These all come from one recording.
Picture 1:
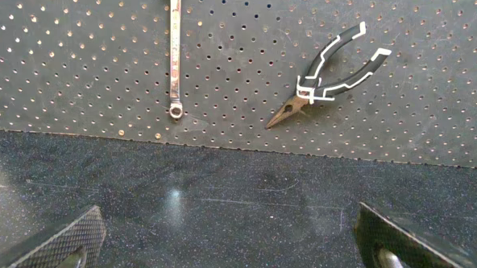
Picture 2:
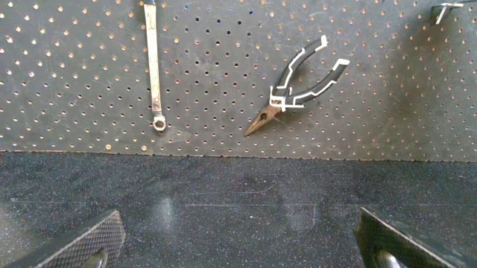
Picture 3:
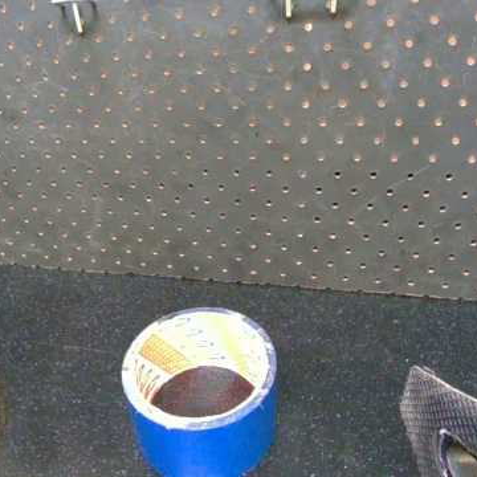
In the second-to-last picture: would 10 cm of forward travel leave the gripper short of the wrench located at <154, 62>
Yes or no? Yes.
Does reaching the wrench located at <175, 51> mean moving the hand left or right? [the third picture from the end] Left.
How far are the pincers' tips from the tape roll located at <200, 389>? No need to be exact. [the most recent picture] 20 cm.
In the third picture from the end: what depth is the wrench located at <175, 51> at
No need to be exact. 31 cm.
